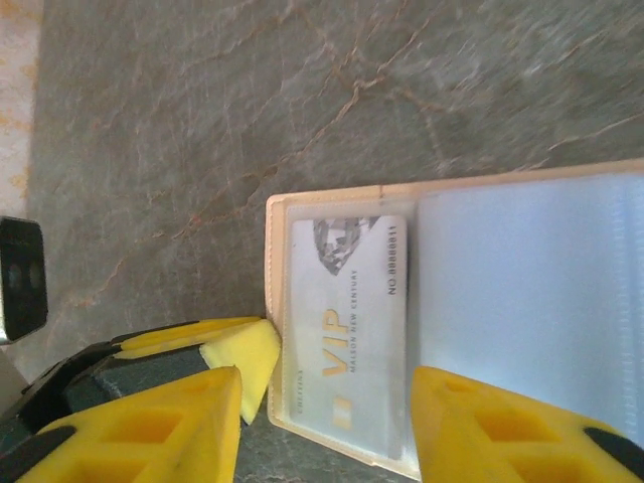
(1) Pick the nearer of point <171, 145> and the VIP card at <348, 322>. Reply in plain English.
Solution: Of point <171, 145> and the VIP card at <348, 322>, the one in front from the camera's view is the VIP card at <348, 322>.
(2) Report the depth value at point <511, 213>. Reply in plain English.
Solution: The depth of point <511, 213> is 4.5 in.
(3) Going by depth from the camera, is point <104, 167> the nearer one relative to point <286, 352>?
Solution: no
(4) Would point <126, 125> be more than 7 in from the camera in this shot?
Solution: yes
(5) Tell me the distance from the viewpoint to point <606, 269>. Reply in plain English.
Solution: In this image, the depth of point <606, 269> is roughly 3.9 in.
